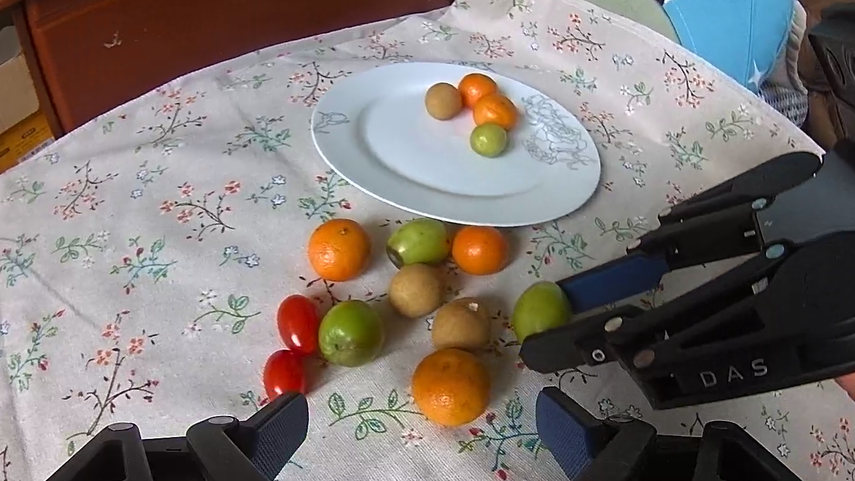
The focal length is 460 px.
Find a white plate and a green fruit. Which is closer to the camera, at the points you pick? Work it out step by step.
White plate: pixel (374, 132), depth: about 30.8 cm
Green fruit: pixel (350, 333), depth: about 19.5 cm
Comparison: 19.5 < 30.8
Closer to the camera: green fruit
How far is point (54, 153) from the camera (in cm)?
27.0
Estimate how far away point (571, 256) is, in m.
0.272
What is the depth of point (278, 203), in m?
0.267
